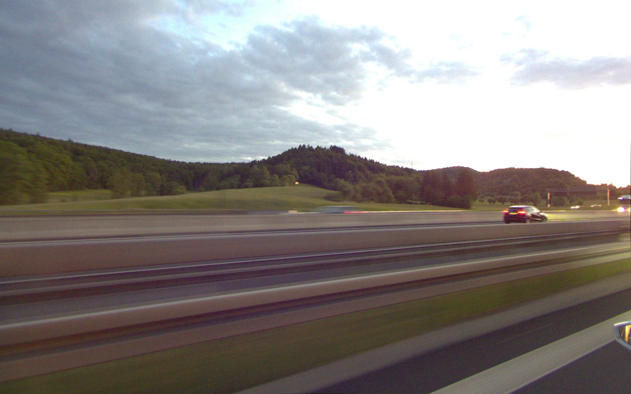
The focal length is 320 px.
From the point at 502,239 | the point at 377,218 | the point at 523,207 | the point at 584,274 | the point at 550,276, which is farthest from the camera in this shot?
the point at 523,207

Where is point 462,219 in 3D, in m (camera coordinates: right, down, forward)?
(12.79, 1.72, 28.57)

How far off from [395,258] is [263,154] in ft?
13.0

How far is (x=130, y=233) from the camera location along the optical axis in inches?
615

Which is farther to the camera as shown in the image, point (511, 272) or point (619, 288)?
point (619, 288)

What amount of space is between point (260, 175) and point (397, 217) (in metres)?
20.9

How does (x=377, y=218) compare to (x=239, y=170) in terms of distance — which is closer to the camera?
(x=239, y=170)

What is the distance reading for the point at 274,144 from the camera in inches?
200

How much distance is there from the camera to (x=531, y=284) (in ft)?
18.1

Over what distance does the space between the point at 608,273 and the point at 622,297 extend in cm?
239

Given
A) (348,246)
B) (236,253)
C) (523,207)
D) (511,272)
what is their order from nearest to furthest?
(236,253), (348,246), (511,272), (523,207)

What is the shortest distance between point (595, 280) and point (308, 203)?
65.6 m

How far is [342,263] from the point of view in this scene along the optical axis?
6.60 meters

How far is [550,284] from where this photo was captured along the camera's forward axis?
5.67 metres

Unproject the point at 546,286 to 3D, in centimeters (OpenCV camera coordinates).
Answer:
(387, 142, 549)

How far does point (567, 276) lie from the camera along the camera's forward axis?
6.30m

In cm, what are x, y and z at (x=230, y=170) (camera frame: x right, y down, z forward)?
(-144, -46, 534)

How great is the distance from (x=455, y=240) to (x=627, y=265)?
6.99 m

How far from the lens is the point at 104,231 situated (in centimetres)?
1514

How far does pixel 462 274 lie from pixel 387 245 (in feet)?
3.83

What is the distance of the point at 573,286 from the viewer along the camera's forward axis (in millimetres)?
5921

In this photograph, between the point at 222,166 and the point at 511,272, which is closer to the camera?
the point at 511,272

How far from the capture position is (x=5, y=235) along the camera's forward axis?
13.4 metres
